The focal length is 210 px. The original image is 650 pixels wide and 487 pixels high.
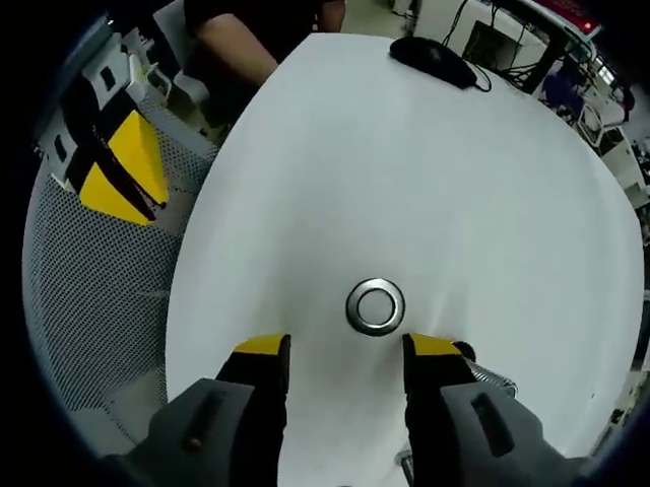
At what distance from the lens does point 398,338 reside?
0.121 meters

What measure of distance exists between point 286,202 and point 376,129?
3.73 inches

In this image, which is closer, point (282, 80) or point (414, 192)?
point (414, 192)

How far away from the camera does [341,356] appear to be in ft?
0.395

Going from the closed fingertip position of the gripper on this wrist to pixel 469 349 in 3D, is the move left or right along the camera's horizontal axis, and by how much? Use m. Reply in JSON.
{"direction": "right", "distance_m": 0.069}

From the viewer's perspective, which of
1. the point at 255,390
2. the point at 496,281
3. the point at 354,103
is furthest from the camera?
the point at 354,103

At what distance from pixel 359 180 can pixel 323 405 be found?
158 mm

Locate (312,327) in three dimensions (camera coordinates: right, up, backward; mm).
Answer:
(-16, -53, -125)

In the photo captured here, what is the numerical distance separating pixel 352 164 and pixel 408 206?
5.0 centimetres

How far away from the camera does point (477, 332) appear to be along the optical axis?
11.9cm

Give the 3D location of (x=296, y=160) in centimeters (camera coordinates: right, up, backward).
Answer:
(-3.2, 6.2, -15.3)

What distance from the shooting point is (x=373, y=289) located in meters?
0.129

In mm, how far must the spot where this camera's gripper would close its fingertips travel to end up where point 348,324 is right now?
7

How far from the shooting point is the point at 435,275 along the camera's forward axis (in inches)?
5.10

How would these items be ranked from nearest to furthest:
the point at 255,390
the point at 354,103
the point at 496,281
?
the point at 255,390
the point at 496,281
the point at 354,103

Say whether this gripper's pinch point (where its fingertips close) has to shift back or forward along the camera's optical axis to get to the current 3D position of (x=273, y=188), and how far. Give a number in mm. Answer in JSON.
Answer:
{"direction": "forward", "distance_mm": 20}

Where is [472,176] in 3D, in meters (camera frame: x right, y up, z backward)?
(0.111, 0.055, -0.145)

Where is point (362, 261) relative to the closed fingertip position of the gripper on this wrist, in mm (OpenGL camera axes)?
(4, 44, -6)

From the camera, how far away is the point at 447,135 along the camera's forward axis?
0.510 ft

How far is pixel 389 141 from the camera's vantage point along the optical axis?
154mm

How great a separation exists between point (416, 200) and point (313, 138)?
0.094 meters

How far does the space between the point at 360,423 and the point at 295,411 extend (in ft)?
0.149

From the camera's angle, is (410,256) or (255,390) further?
(410,256)

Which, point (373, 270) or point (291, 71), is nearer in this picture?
point (373, 270)

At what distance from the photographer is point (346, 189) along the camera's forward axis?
0.145m

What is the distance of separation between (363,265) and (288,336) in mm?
64

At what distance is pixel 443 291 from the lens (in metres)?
0.127
